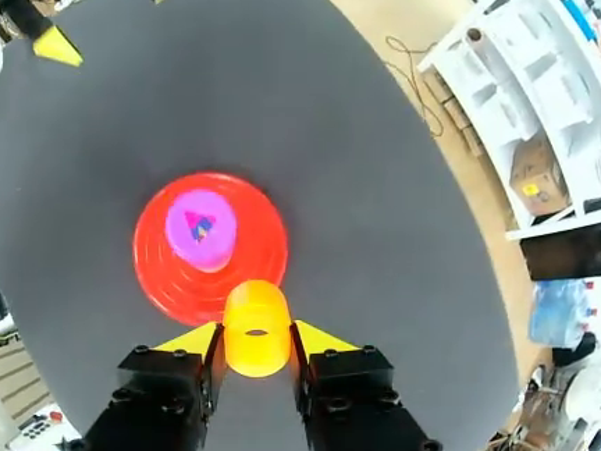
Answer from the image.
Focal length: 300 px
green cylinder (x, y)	Not found
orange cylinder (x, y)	<255, 327>
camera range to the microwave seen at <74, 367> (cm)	Can't see any microwave
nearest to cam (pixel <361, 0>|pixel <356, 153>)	pixel <356, 153>
